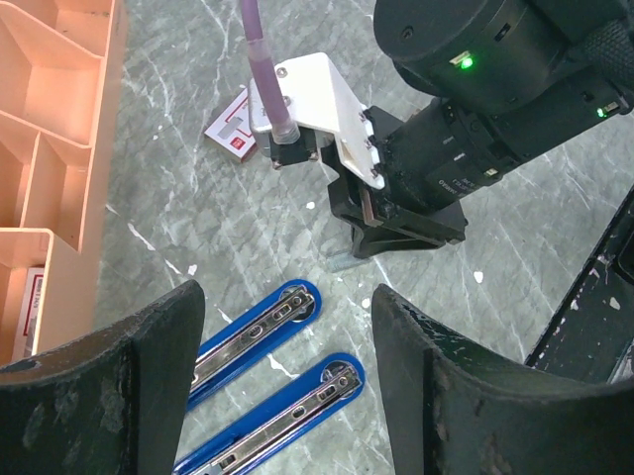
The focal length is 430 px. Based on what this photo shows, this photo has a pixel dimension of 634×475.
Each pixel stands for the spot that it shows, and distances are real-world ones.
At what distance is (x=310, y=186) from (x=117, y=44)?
205mm

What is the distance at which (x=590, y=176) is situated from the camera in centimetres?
43.6

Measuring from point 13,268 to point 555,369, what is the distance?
43.6cm

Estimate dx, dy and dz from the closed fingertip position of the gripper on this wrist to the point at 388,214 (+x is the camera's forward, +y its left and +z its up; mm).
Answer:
(87, -50, 31)

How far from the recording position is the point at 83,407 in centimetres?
6.7

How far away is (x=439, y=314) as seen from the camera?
361 millimetres

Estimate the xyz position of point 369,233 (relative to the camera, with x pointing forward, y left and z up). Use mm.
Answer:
(298, -37, 3)

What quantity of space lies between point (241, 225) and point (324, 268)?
0.077 metres

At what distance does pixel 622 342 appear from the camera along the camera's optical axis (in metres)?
0.383

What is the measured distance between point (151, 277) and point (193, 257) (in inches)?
1.39

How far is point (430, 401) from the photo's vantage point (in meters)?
0.081

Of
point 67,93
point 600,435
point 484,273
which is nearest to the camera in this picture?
point 600,435

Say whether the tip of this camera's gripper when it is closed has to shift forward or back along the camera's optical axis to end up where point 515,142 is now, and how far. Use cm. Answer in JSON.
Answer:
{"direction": "forward", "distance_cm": 6.4}

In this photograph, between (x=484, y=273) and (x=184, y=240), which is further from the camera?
(x=484, y=273)

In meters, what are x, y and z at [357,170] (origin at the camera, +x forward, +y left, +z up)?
(0.222, -0.021, 0.035)

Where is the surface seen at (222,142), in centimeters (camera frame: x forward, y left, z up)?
(36.1, 8.0, 8.1)

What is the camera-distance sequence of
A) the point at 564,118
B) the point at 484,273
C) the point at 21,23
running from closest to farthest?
1. the point at 564,118
2. the point at 21,23
3. the point at 484,273

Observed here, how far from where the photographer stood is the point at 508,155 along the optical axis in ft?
0.725

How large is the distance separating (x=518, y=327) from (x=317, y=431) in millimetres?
194

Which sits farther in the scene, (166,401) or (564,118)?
(564,118)

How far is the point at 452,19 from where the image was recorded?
0.493 feet

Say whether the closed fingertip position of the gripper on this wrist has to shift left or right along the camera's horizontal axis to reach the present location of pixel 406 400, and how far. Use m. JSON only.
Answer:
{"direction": "right", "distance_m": 0.031}

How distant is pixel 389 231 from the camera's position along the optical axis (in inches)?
11.72

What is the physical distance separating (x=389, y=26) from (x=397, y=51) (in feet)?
0.044

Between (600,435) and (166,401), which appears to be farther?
(166,401)

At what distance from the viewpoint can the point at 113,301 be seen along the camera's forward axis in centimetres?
31.5

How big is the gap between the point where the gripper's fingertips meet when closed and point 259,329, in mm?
164
